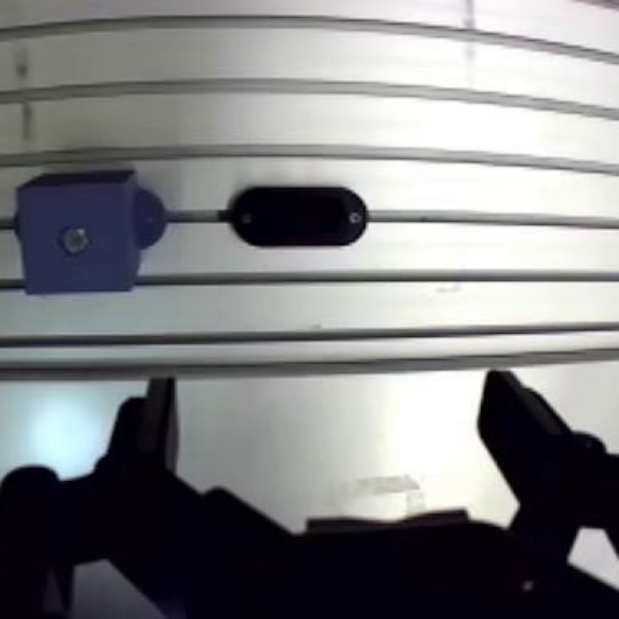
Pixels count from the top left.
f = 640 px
grip width for the blue plastic block @ column 91, row 218 = 0.079m
